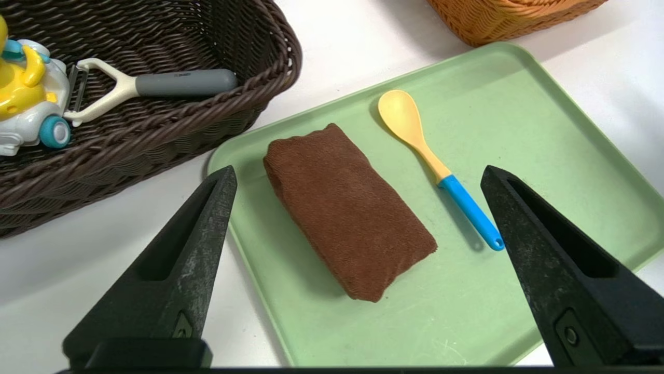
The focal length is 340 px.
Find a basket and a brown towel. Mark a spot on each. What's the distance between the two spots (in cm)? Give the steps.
Basket: pixel (148, 35), depth ≈ 32.8 cm
Brown towel: pixel (370, 238), depth ≈ 22.9 cm
Gap in the image plane ≈ 27.6 cm
Depth gap = 32.8 - 22.9 = 9.9 cm
Distance = √(gap in the image plane² + depth gap²) = √(27.6² + 9.9²) = 29.3 cm
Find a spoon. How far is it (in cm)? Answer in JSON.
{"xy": [397, 108], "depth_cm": 34.3}
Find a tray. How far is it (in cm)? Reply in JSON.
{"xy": [450, 318], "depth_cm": 27.2}
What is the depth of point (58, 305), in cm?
24.2
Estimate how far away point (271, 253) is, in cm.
27.4
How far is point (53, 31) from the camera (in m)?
0.28
